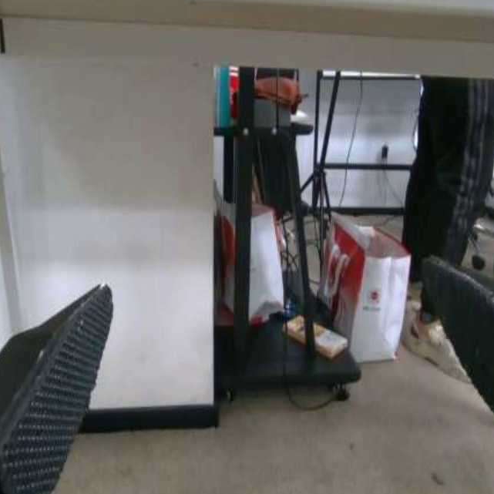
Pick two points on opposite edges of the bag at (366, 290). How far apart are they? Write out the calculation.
Real size ≈ 30.3 cm
Opposite edges: (320, 284), (405, 296)
Size in pixels = √((405 − 320)² + (296 − 284)²) = 86 px
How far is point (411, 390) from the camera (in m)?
1.118
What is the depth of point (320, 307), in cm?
138.5
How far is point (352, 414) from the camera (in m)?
1.023
